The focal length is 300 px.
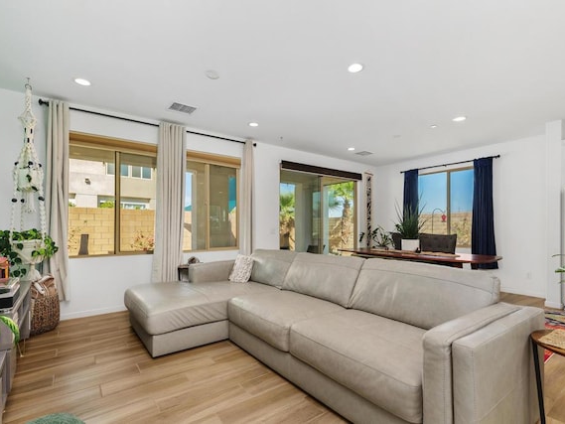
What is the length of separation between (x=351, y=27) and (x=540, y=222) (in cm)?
480

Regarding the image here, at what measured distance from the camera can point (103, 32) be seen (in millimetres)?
2364

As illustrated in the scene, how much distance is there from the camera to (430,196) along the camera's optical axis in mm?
6470

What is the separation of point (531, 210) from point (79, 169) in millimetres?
6913

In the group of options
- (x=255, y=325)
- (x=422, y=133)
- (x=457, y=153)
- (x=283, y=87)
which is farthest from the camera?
(x=457, y=153)

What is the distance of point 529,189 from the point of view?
16.2ft

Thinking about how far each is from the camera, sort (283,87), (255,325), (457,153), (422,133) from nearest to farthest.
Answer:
(255,325) < (283,87) < (422,133) < (457,153)

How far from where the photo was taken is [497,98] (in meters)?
3.43

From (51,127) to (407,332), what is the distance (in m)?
4.24

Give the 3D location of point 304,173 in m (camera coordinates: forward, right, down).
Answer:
(6.18, 0.46, -0.80)

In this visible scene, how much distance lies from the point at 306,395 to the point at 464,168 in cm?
561

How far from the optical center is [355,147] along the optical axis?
18.6 ft

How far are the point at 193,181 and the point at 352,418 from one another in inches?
158

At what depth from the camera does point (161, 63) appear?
2.80m

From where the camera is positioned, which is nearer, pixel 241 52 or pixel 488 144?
pixel 241 52

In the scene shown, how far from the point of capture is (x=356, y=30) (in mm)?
2242

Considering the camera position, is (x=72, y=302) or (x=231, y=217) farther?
(x=231, y=217)

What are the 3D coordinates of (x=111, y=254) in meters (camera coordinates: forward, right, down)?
(4.10, -2.30, 0.58)

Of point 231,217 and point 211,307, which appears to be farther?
point 231,217

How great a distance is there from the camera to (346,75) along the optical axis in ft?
9.68

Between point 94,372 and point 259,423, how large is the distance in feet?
4.84

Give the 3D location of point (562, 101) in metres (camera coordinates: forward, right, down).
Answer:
(3.48, 3.35, -1.32)

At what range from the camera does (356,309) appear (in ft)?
7.96
